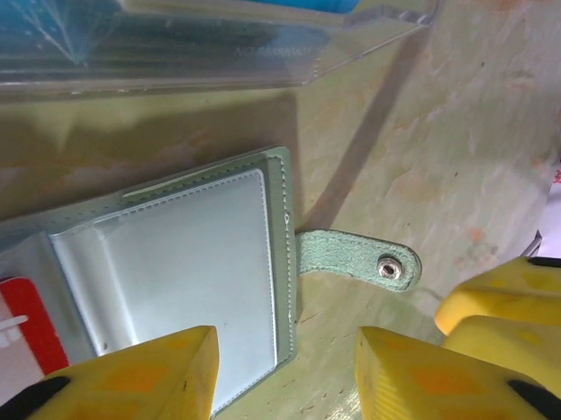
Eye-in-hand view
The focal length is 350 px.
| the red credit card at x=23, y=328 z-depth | 0.08 metres |
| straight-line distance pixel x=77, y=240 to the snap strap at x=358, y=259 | 0.10 metres |
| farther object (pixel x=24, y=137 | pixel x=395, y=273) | pixel x=395, y=273 |
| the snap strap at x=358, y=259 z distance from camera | 0.14 metres |
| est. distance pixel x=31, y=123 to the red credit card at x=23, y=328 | 0.05 metres |
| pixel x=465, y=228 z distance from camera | 0.30 metres |
